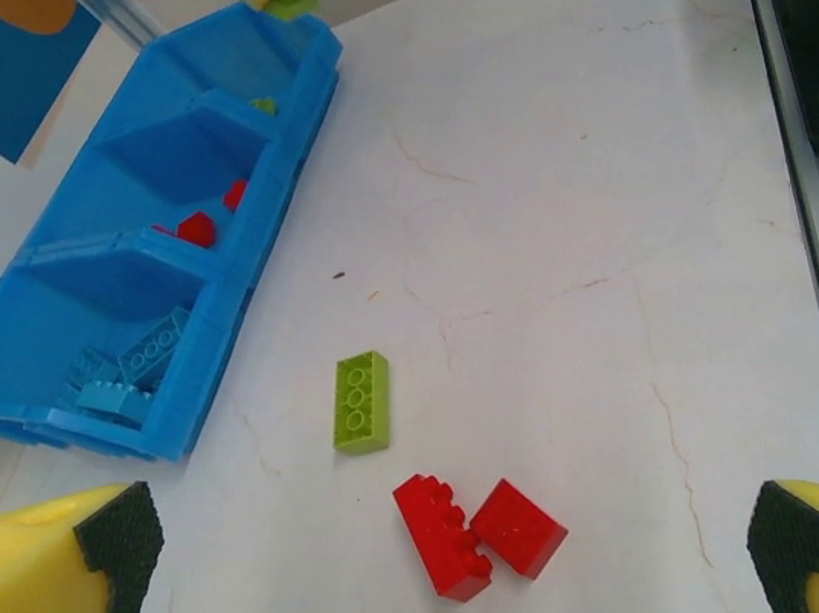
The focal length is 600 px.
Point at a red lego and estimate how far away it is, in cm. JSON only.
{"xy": [458, 569], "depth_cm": 30.1}
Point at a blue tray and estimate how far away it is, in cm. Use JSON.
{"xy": [95, 276], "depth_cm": 53.6}
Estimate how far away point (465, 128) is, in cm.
52.1
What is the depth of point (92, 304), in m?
0.60
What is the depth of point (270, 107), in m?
0.69
